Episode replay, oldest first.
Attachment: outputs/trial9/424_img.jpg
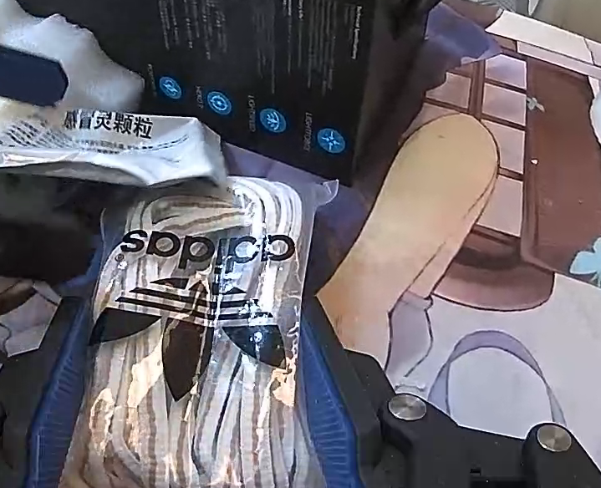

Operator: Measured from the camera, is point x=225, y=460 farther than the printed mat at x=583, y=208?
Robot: no
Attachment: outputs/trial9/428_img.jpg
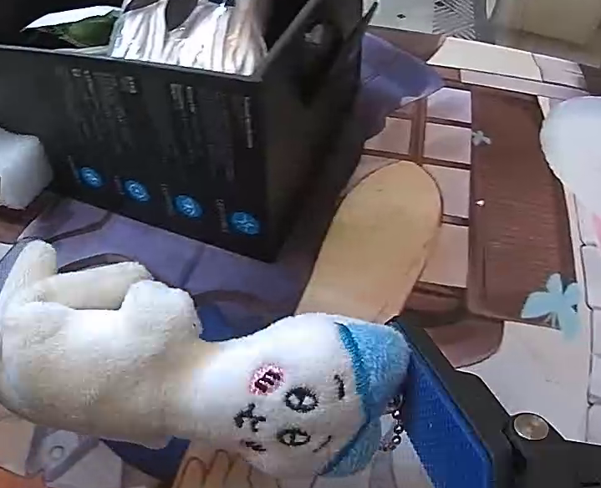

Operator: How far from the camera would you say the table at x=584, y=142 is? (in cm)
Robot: I'd say 22.3cm.
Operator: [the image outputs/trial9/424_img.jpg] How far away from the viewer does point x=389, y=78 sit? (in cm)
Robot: Close to 17.7cm.
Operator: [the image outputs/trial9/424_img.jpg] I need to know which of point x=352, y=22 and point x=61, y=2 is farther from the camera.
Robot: Point x=61, y=2 is the more distant one.
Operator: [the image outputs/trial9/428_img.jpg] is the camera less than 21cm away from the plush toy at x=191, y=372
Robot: yes
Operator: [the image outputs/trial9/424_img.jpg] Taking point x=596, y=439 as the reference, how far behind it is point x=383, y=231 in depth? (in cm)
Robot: Close to 4.2cm.
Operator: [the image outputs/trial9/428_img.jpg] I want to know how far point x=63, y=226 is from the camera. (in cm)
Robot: Around 19.0cm.
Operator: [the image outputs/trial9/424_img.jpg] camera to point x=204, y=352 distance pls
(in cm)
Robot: Close to 11.2cm.
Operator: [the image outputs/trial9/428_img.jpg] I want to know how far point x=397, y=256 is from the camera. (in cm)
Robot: It's 18.2cm away.
